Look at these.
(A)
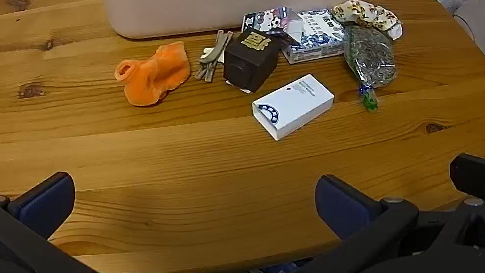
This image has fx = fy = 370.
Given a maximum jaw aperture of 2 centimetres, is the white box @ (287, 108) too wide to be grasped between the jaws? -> yes
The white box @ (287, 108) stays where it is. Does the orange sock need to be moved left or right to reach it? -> right
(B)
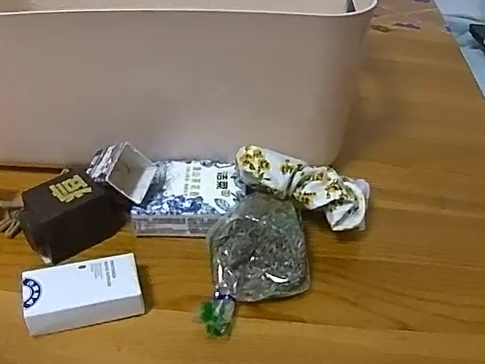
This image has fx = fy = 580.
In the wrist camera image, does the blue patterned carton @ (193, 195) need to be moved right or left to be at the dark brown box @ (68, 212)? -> left
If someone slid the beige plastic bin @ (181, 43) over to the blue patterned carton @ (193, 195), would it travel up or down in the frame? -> down
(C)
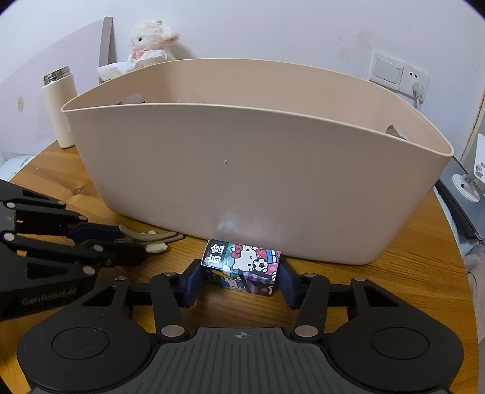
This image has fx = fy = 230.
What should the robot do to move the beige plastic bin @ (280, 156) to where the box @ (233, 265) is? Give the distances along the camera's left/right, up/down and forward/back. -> left: 2 centimetres, down: 6 centimetres, forward: 3 centimetres
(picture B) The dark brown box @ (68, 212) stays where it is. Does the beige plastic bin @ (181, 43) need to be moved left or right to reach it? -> left
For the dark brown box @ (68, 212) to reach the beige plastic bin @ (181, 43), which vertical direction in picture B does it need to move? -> up
